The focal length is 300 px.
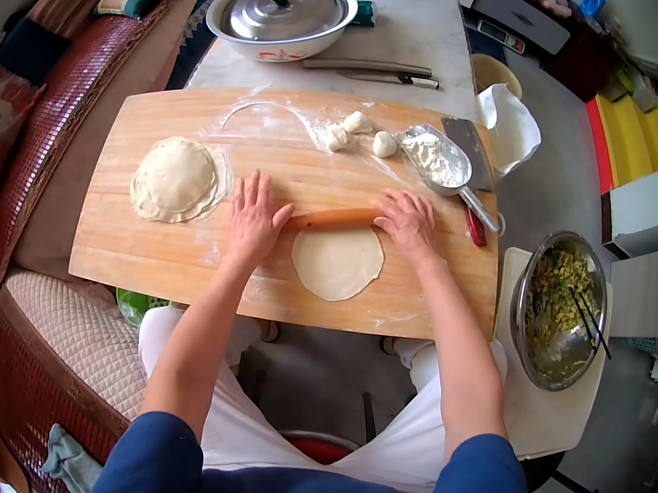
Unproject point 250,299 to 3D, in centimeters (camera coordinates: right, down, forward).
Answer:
(-13.6, 9.2, 49.6)

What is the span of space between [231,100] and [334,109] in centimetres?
23.5

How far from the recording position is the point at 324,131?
576mm

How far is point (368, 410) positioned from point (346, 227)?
0.627 metres

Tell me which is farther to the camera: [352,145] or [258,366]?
[258,366]

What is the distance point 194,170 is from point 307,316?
354 millimetres

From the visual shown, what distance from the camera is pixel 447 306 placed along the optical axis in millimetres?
395

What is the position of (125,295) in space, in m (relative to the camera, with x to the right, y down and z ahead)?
(-0.605, 0.145, 0.719)

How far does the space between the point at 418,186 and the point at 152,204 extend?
53.3 centimetres

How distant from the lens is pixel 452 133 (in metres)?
0.587

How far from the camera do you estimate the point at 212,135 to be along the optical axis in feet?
1.862

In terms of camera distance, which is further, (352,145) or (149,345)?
(352,145)

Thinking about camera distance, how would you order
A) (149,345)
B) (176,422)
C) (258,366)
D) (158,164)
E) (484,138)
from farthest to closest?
(258,366) > (484,138) > (158,164) > (149,345) > (176,422)

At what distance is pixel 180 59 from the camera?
0.960 m

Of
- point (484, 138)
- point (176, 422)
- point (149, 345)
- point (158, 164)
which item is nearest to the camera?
point (176, 422)

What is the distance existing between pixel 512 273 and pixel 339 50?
0.677 metres

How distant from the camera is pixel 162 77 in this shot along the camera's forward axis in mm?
894

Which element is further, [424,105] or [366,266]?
[424,105]

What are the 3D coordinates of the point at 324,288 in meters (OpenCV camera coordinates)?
(-0.007, 0.074, 0.513)

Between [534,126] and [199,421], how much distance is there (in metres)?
0.959

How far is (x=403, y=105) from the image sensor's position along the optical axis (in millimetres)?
604

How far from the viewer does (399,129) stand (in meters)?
0.586

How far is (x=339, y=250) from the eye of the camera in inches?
20.44
